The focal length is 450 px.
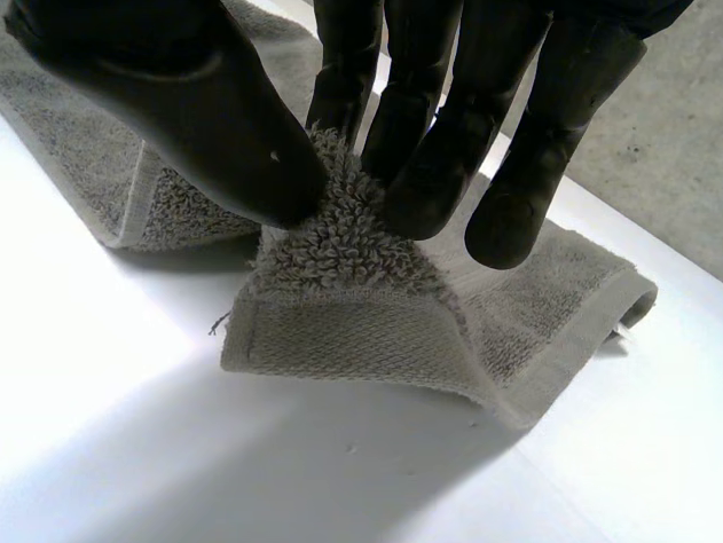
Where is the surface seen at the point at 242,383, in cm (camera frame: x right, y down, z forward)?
(-4.5, 4.2, 17.0)

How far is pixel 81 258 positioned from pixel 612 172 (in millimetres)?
653

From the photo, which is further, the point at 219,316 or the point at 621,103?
the point at 621,103

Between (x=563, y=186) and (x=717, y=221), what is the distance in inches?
7.36

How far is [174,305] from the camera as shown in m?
0.184

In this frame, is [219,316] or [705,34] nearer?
[219,316]

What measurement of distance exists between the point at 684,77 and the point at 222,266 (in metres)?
0.625

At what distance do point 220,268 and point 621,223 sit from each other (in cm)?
56.6

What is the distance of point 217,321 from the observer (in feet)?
0.607

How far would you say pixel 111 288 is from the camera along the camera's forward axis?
0.180 metres

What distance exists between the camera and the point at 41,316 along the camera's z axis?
164 millimetres

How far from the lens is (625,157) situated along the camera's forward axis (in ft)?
2.004

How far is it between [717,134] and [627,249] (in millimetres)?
188

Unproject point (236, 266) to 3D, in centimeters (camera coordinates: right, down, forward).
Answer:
(-5.5, -0.2, 19.7)

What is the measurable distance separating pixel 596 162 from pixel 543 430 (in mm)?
538

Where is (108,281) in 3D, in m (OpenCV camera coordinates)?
(-0.103, 0.004, 0.182)

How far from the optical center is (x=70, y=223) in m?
0.196

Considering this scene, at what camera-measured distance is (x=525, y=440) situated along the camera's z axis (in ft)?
0.669

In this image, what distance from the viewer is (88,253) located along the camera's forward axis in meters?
0.188

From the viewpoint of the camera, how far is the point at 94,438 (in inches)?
5.59
